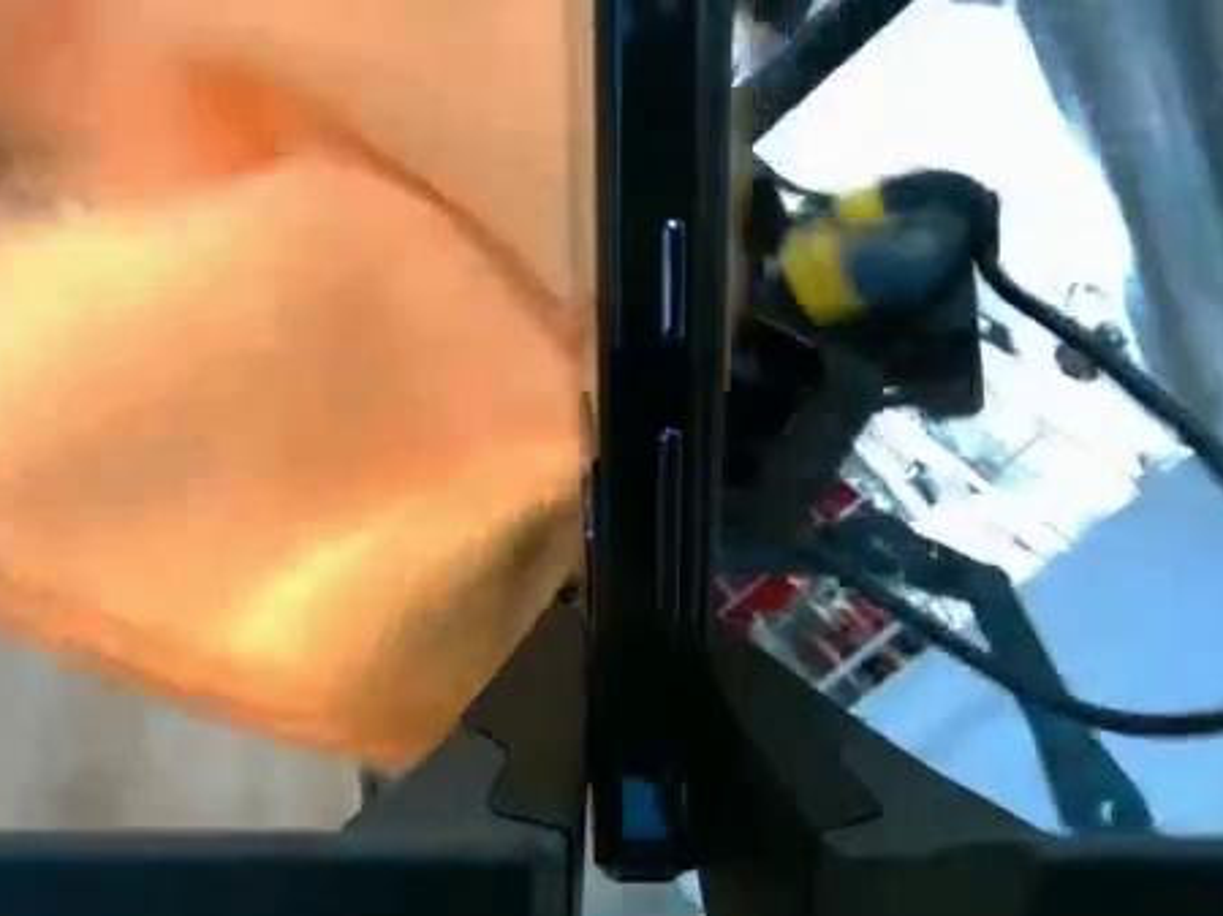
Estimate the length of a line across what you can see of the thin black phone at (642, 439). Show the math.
True span ≈ 1.1 cm
Edge pixels: (599, 439), (719, 440)
Apparent span = √((719 - 599)² + (440 - 439)²) = 120 px
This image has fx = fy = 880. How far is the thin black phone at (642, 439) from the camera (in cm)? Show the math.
Distance = focal length · true span / apparent span = 880 · 1.1 / 120 = 8.1 cm
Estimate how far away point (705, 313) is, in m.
0.07
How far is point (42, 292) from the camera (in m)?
0.11
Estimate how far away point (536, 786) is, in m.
0.06
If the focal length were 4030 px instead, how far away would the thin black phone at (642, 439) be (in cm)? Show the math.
Distance = focal length · true span / apparent span = 4030 · 1.1 / 120 = 36.9 cm
